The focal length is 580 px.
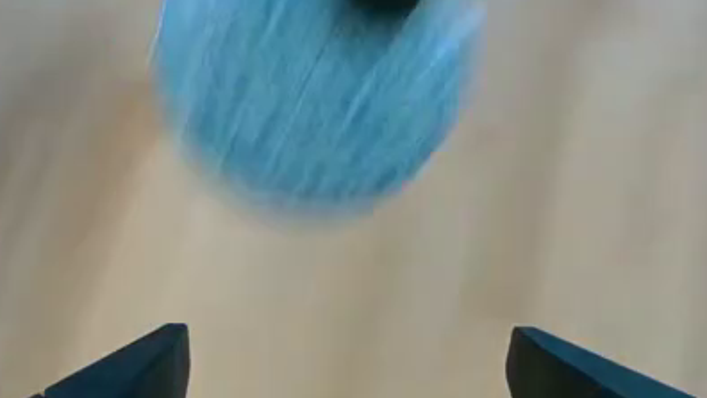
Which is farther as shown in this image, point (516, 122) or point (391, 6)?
point (516, 122)

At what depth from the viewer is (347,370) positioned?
1.181ft

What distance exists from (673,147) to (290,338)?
29.3 cm

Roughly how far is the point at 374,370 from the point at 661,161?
243mm

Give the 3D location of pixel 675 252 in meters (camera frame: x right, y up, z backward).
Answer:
(0.208, -0.036, -0.396)

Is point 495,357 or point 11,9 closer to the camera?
point 495,357

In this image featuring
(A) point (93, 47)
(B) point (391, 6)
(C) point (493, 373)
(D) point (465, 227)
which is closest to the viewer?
(B) point (391, 6)

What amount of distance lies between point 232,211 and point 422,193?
130 mm

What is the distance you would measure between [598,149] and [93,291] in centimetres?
35.9

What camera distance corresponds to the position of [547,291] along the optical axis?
1.257 ft

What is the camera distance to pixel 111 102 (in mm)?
421

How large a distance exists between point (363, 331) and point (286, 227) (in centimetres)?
8.7

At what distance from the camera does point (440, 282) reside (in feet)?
1.25

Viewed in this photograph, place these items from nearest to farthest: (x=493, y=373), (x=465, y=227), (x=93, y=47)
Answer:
(x=493, y=373) → (x=465, y=227) → (x=93, y=47)

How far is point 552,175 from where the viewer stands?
41.2cm

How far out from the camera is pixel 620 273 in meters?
0.39

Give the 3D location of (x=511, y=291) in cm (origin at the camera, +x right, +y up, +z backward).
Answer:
(10.1, -6.1, -38.2)

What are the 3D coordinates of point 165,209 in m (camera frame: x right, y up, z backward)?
(-0.132, -0.007, -0.393)

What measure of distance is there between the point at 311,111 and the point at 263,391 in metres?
0.28

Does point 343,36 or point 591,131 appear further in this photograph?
point 591,131

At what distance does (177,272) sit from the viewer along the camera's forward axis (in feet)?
1.24

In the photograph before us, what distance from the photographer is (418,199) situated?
0.40 metres

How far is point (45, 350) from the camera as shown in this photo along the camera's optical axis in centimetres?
35.5
